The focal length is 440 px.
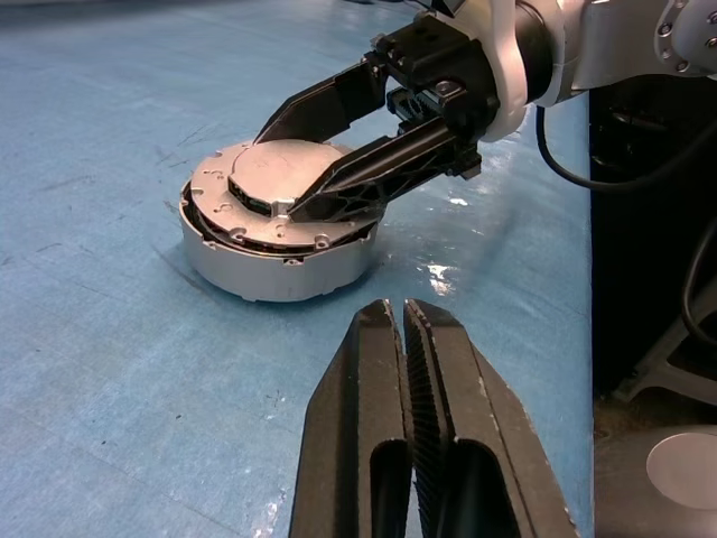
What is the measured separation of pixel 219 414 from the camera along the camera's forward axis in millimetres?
153

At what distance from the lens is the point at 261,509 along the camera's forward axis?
0.430 ft

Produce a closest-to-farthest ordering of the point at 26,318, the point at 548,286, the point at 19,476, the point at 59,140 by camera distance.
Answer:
the point at 19,476 < the point at 26,318 < the point at 548,286 < the point at 59,140

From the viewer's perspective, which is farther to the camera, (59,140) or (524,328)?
(59,140)

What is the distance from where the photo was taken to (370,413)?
6.4cm

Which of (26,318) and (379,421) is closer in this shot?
(379,421)

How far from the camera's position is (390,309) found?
91 millimetres

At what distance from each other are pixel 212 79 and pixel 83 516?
383 millimetres

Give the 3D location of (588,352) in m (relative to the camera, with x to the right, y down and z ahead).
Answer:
(0.107, 0.038, 0.204)

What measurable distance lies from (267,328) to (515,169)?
253mm

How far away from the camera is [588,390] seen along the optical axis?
0.187 meters

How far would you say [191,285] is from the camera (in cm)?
19.9

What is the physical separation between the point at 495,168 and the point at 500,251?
11.6 cm

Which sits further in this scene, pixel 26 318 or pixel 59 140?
pixel 59 140

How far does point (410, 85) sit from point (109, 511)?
184 millimetres

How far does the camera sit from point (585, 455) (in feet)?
0.536

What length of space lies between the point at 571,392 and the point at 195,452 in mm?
149

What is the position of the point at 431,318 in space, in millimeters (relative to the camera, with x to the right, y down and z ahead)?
(14, 10, 88)

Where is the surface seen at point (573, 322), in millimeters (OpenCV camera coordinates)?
(106, 26, 219)

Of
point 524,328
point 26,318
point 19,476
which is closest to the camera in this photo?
point 19,476

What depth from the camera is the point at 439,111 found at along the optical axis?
6.83 inches

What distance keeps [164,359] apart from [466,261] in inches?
6.27

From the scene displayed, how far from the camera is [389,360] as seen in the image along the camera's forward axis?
7.3 centimetres
